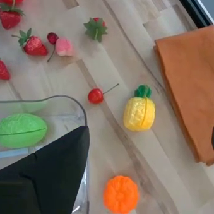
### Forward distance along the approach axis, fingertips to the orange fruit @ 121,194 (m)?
0.130 m

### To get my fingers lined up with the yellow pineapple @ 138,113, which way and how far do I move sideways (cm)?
1.1 cm left

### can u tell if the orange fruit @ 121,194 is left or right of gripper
left

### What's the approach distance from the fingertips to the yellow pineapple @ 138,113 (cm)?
18.8 cm

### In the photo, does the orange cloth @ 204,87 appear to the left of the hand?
no

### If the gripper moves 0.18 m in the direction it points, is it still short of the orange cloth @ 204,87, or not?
yes

